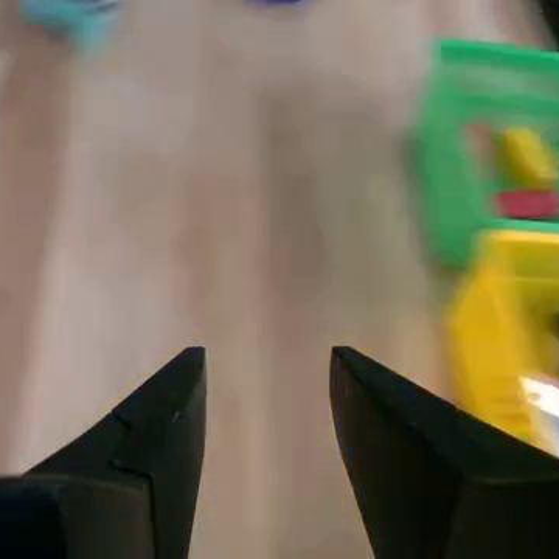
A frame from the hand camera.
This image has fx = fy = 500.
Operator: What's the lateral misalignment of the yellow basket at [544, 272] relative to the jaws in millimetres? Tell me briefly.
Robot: 126 millimetres right, more or less.
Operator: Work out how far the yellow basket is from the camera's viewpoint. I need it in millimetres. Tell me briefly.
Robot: Approximately 215 millimetres.
